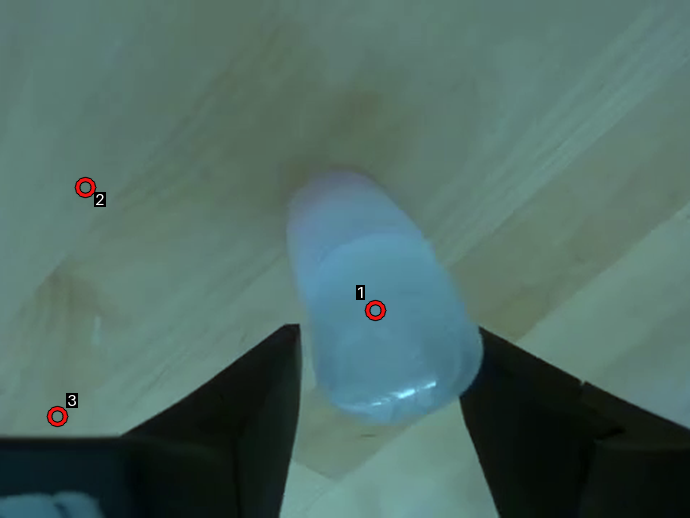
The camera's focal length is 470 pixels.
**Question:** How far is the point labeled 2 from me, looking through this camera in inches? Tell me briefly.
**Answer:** 4.9 in, roughly.

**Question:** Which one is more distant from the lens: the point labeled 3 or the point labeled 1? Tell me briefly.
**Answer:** The point labeled 3 is the more distant one.

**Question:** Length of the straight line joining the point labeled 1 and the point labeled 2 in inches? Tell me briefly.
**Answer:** Close to 3.6 in.

